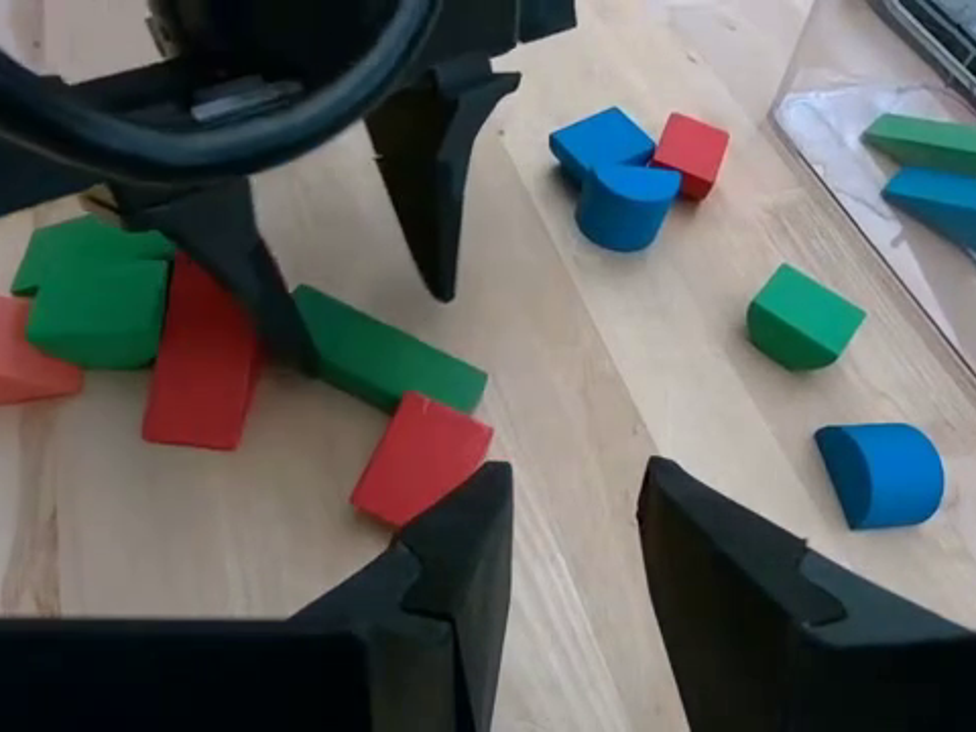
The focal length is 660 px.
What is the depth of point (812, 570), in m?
0.069
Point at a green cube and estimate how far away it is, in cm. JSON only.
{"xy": [806, 318], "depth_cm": 25.3}
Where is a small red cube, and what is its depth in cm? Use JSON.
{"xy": [690, 151], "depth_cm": 29.5}
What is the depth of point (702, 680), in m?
0.080
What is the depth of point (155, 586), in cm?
18.6
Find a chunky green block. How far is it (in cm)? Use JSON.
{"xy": [92, 299], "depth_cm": 20.8}
